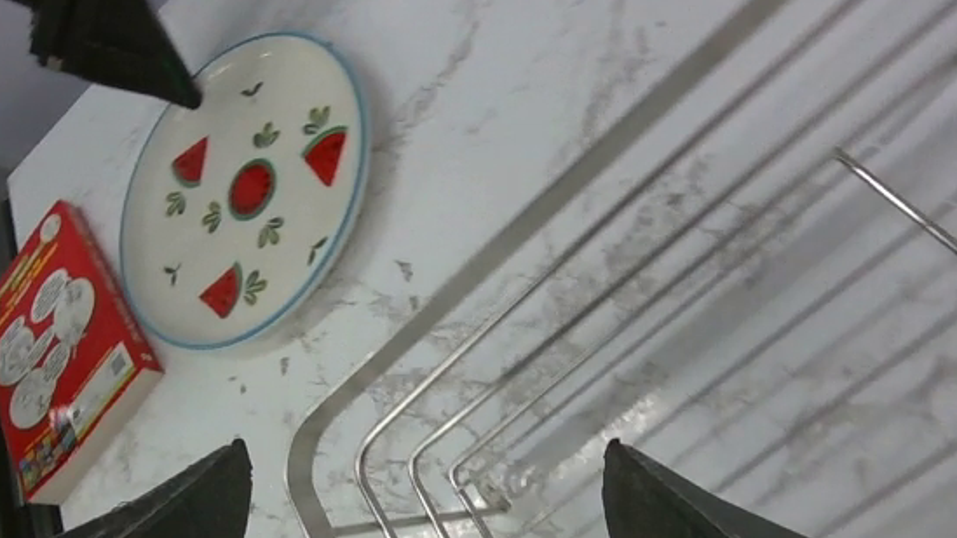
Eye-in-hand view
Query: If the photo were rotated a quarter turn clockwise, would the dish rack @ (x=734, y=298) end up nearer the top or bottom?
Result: Bottom
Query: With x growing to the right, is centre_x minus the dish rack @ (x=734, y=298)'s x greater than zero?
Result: No
